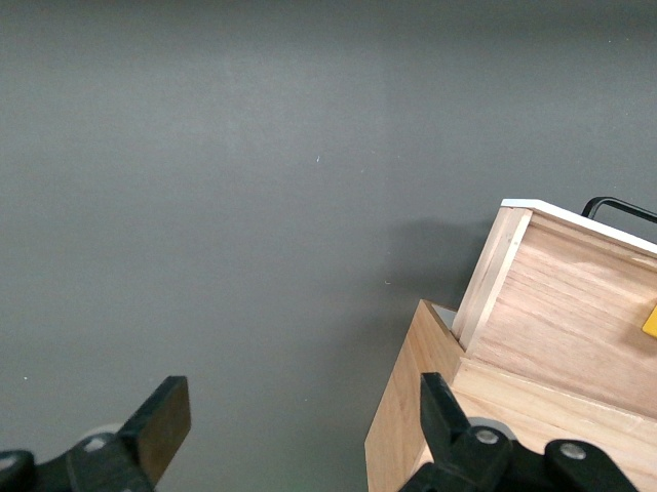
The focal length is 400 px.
**Question:** Quick sanity check: is the black handle closer than 69 cm to the end effector tips? Reply YES or NO.
**Answer:** YES

